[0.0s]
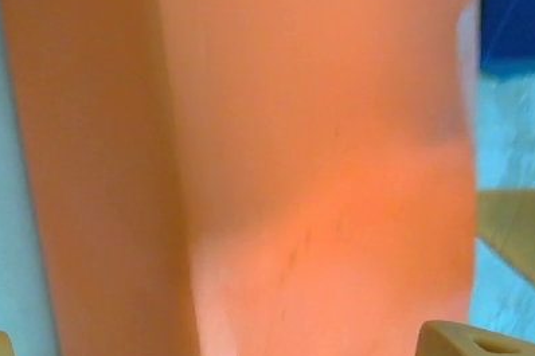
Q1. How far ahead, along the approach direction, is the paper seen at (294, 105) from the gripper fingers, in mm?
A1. ~41 mm

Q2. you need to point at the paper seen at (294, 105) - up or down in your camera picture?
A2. up

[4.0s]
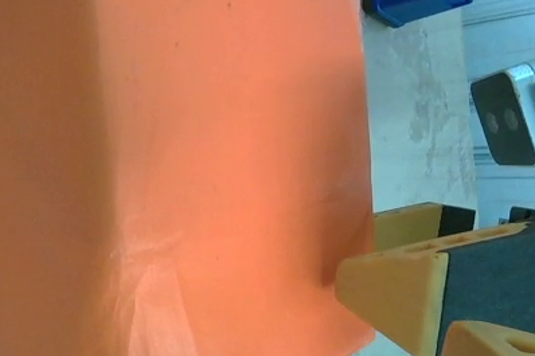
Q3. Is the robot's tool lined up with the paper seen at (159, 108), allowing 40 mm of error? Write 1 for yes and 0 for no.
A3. 1

